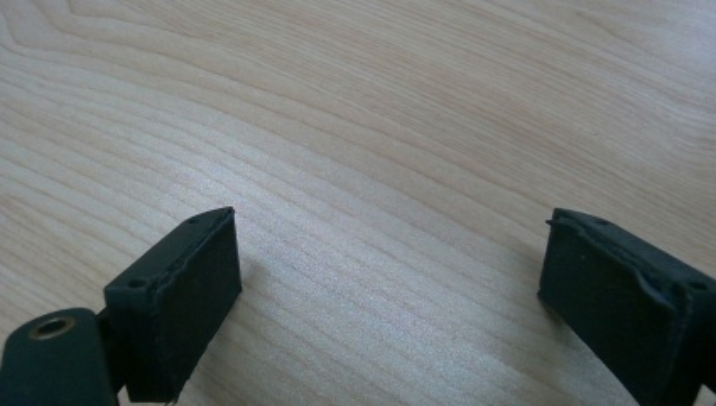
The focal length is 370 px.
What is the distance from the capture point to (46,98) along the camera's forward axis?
0.439 ft

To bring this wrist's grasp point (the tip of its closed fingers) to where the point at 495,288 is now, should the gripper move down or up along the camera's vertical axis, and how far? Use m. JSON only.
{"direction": "down", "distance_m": 0.017}

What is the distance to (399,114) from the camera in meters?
0.13

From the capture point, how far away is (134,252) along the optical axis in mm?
107

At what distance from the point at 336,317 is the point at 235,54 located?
0.11 m

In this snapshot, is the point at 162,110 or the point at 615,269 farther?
the point at 162,110

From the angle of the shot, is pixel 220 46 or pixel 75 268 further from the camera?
pixel 220 46

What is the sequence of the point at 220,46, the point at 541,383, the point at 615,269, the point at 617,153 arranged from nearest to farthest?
the point at 615,269, the point at 541,383, the point at 617,153, the point at 220,46

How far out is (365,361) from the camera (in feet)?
0.30

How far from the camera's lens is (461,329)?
0.314 feet

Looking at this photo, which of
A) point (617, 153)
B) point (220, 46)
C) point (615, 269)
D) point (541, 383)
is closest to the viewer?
point (615, 269)

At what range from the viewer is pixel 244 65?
141 millimetres

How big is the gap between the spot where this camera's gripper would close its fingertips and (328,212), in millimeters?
18

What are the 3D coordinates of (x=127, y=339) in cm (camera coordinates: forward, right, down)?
(5.7, -3.6, 2.1)

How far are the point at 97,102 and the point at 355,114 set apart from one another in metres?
0.10

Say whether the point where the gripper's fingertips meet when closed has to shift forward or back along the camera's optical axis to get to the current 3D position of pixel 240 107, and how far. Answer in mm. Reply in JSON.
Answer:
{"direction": "forward", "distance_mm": 19}

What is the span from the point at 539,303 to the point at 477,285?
0.056ft

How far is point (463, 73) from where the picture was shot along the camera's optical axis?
13.8cm

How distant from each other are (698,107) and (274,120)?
0.15m

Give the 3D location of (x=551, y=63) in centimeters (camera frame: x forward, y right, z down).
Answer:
(14.1, 7.5, -5.4)

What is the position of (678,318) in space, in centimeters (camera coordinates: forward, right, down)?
(5.4, 4.7, 1.7)

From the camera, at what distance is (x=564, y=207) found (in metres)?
0.11

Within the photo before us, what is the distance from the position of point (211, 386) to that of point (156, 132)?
0.280 feet

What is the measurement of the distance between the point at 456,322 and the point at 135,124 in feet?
0.41

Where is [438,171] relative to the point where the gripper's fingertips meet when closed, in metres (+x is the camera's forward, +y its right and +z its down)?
(0.006, 0.017, -0.016)

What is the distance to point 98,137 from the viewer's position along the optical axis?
4.94 inches
